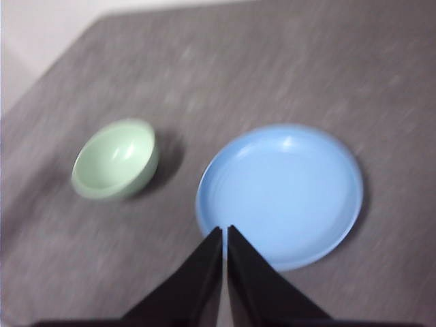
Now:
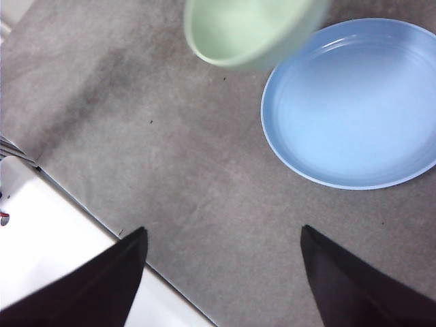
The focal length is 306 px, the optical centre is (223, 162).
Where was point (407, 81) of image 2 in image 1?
[310, 170]
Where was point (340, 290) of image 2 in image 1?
on the gripper
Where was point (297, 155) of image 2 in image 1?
hidden
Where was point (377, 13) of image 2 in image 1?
[279, 121]
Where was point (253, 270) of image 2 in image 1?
out of view
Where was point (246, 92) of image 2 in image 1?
[184, 193]
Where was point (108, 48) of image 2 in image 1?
[56, 169]
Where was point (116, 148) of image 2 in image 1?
[62, 264]
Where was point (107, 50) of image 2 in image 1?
[55, 171]
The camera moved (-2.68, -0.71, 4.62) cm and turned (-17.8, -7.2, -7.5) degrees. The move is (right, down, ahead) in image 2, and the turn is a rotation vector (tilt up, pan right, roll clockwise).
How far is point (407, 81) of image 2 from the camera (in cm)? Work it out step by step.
Same point in image 1: (310, 170)
Lens distortion: small
Corrected for the turn = (310, 170) rotated by (17.8, 7.2, 7.5) degrees = (362, 86)
Shift in x = 362 − 407 = -45 px
Pixels from centre = 362 − 223 = 139 px
Depth = (focal length × move right − pixels from centre × move ahead) / shift = (306 × (-2.68) − 139 × 4.62) / (-45) = (-820.08 − 642.18) / (-45) = -1462.26 / (-45) = 32.5 cm
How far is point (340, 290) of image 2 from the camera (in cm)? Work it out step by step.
Same point in image 1: it moves with the camera, so can't triangulate
Estimated depth ≈ 8.8 cm
